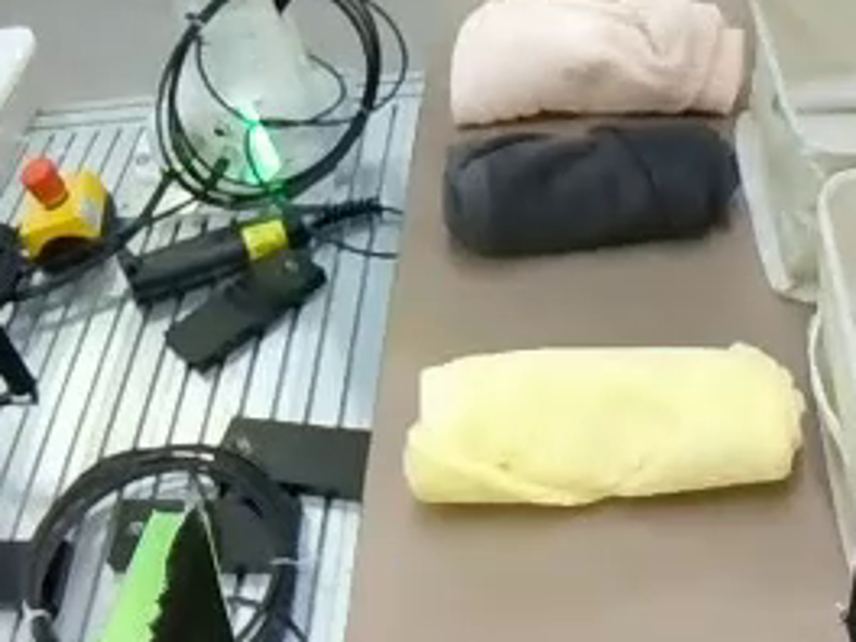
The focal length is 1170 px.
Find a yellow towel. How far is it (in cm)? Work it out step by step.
Pixel: (552, 426)
Endpoints: (408, 432), (797, 420)
Span in pixels = sqrt((797 - 408)**2 + (432 - 420)**2) = 389 px
Physical span ~ 22.2 cm
Depth = focal length * physical span / span in pixels = 1170 * 22.2 / 389 = 66.8 cm
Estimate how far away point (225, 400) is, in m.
0.92
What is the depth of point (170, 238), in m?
1.07
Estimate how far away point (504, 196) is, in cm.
79.3
